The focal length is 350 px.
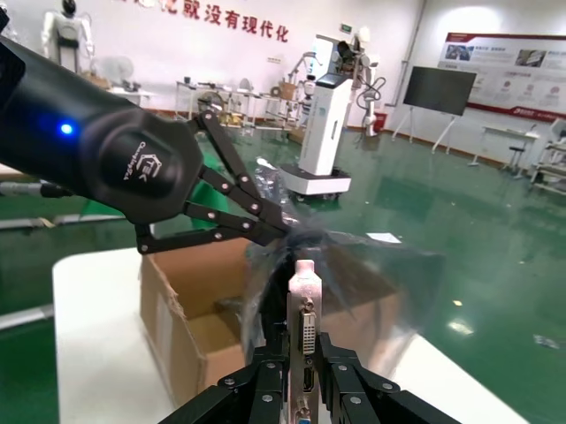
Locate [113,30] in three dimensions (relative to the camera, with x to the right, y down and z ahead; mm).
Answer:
(-2330, -2505, 4665)

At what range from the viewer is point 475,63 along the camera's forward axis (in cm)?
578.8

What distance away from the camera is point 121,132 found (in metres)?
0.222

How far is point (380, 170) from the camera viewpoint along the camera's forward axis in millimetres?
4875

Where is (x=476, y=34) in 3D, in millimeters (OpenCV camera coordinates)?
(3204, -3022, 5735)

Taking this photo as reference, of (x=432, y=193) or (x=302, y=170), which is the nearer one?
(x=302, y=170)

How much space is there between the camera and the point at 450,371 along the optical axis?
595mm

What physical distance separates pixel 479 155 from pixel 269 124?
3662 mm

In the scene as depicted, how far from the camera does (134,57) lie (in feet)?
16.046

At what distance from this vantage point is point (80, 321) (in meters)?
0.566

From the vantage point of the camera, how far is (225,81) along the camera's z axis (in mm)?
5532

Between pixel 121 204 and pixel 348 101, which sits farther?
pixel 348 101

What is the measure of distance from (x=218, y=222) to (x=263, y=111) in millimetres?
5793

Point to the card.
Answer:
(305, 310)

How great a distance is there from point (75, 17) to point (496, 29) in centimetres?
623.1

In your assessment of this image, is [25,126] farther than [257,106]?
No

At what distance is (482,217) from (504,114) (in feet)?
9.483

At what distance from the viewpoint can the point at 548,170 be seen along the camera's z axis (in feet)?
16.587
